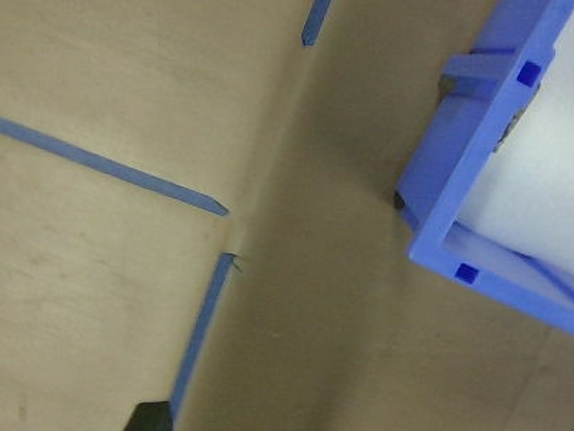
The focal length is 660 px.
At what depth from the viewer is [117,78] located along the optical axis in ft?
1.350

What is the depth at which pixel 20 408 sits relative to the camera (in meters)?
0.468

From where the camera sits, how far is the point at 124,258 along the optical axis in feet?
1.444

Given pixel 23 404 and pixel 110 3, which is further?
pixel 23 404

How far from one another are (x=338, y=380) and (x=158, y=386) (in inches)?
4.95

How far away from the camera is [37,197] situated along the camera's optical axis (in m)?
0.430

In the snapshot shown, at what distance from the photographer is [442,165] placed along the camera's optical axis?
359 mm

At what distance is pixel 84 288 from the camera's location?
1.462 feet

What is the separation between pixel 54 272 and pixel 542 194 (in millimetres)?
324

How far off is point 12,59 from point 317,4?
0.191 metres

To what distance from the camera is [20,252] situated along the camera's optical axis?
1.443 ft

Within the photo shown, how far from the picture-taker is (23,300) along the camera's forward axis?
448 millimetres

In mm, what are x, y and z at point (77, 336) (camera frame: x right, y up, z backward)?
(-143, -82, -454)

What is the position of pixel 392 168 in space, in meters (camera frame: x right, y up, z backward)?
(0.068, 0.030, -0.423)

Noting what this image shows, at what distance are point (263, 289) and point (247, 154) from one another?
0.092 metres

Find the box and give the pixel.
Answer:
(516, 134)
